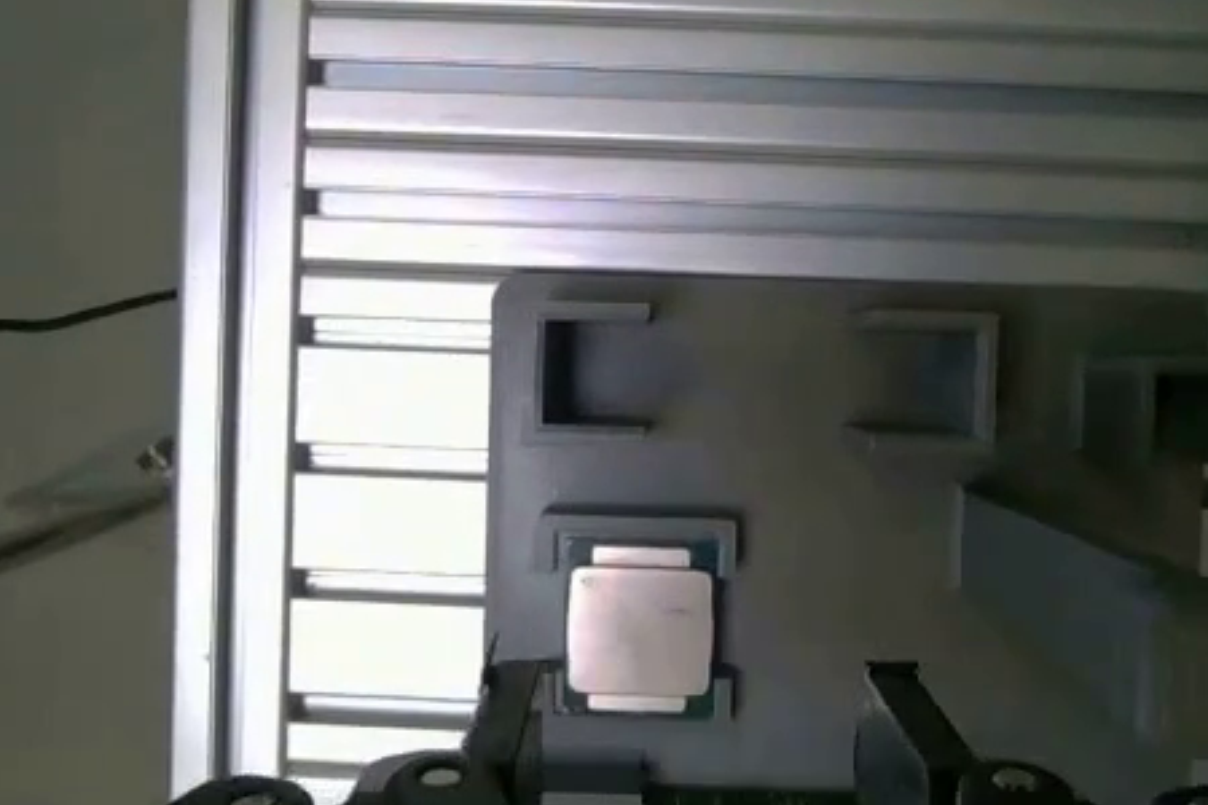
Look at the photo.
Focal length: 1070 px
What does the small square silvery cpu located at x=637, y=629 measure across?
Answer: My estimate is 4.2 centimeters.
